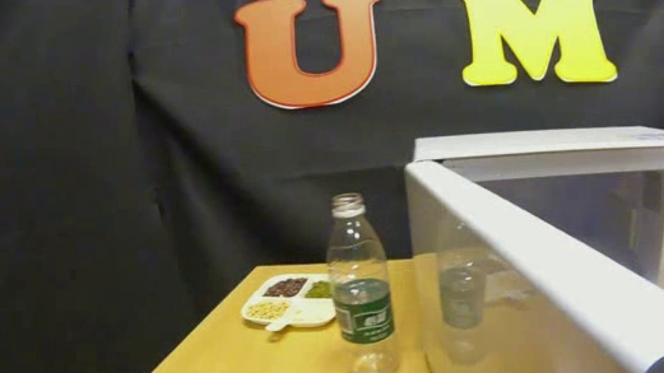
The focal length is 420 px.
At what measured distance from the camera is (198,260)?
3.009 feet

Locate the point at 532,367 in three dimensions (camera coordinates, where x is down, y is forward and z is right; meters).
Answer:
(0.079, 0.128, 0.076)

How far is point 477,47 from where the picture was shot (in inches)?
30.82

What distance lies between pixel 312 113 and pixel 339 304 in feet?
1.775

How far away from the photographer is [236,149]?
0.870 metres

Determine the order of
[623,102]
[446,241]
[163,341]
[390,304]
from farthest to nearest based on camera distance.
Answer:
[163,341]
[623,102]
[390,304]
[446,241]

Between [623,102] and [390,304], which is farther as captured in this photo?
[623,102]

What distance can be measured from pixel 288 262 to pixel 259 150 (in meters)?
0.290

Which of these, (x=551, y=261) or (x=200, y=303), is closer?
(x=551, y=261)

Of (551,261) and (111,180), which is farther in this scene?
(111,180)

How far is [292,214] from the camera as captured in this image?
0.873 m

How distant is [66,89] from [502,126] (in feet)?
3.052

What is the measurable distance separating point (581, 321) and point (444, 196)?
163 millimetres

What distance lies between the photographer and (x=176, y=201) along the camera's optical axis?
35.56 inches

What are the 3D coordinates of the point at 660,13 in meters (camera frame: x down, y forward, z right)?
(-0.514, 0.656, 0.753)

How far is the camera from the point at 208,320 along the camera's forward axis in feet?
2.016

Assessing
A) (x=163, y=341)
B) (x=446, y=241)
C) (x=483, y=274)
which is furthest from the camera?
(x=163, y=341)

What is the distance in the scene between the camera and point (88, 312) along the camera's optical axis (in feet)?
2.340

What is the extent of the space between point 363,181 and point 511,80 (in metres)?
0.403

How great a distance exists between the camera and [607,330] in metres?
0.084

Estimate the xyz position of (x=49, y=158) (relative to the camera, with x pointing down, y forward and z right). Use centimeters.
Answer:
(-8.0, 67.8, -57.7)

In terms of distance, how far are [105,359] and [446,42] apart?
42.07 inches

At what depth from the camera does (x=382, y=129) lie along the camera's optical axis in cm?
82.9
